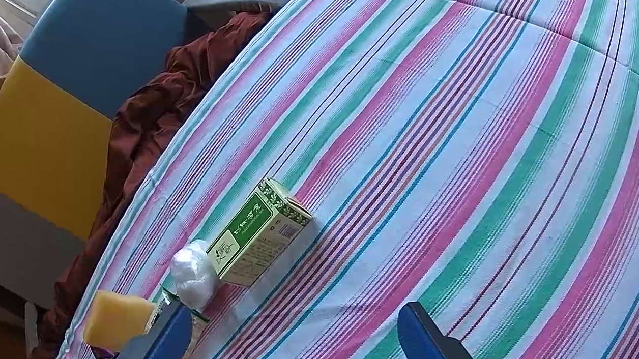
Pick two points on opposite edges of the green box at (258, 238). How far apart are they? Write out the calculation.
Actual size ~ 4.0 cm
Edges: (234, 216), (277, 255)
Size in pixels = sqrt((277 - 234)**2 + (255 - 216)**2) = 58 px
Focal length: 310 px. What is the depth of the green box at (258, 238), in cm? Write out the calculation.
Distance from the camera = focal length * actual size / size in pixels = 310 * 4.0 / 58 = 21.4 cm
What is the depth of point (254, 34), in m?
0.445
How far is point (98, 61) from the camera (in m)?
0.640
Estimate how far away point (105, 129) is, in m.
0.730
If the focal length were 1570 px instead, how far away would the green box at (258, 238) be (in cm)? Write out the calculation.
Distance from the camera = focal length * actual size / size in pixels = 1570 * 4.0 / 58 = 108.3 cm
